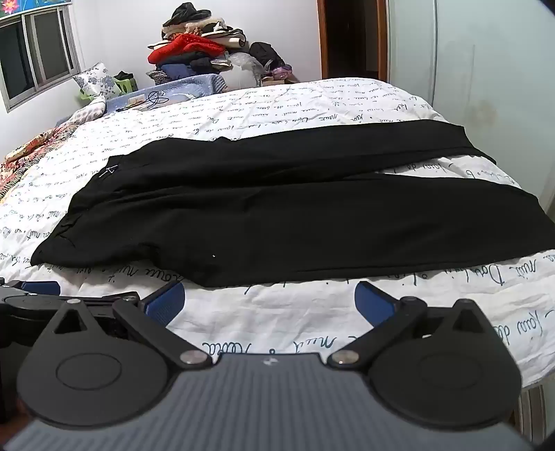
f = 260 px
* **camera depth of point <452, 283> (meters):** 0.19
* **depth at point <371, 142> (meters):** 0.39
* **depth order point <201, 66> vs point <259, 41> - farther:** point <259, 41>
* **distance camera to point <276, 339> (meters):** 0.19
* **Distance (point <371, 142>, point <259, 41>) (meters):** 2.64
